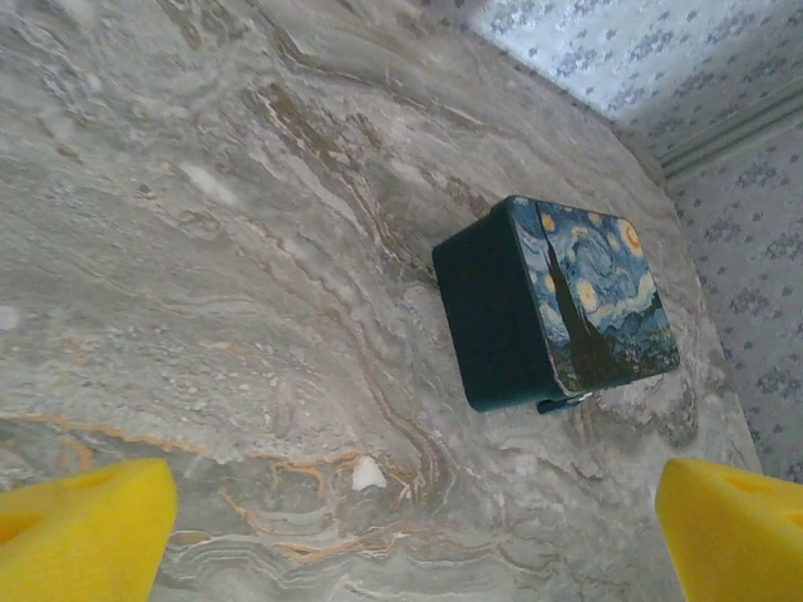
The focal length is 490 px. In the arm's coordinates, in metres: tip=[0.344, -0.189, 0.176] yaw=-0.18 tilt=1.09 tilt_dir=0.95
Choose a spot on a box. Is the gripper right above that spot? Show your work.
Box: at (553, 307)
Spot straight below the gripper: (177, 524)
Error right in the image ≈ 0.170 m
Error up in the image ≈ 0.122 m
Image right, in the arm's axes = (cos(yaw), sin(yaw)) = (cos(-0.18), sin(-0.18)) = (0.984, -0.179)
Image up, in the arm's axes = (-sin(yaw), cos(yaw)) = (0.179, 0.984)
Move = error right × image right + error up × image up = 0.170 × (0.984, -0.179) + 0.122 × (0.179, 0.984) = (0.189, 0.090) m
New position = tip + move = (0.344, -0.189) + (0.189, 0.090) = (0.533, -0.099) m
Distance to move = √(0.189² + 0.090²) = 0.209 m
Lined up (within 0.02 m)? 0.209 ≥ 0.02, so no
